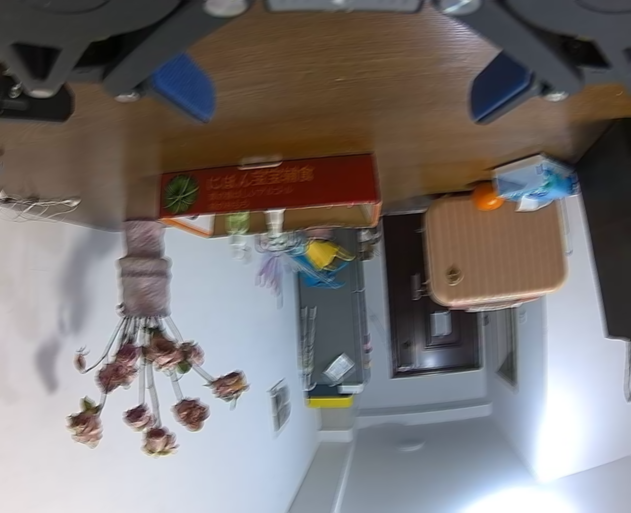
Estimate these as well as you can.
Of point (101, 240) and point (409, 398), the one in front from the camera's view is point (101, 240).
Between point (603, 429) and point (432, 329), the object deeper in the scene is point (432, 329).
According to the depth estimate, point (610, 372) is 247 cm from the camera.
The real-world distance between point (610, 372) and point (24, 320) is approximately 355 cm.
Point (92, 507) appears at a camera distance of 80 cm.
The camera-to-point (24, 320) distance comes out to 73 cm.
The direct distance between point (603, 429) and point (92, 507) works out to 345 cm.
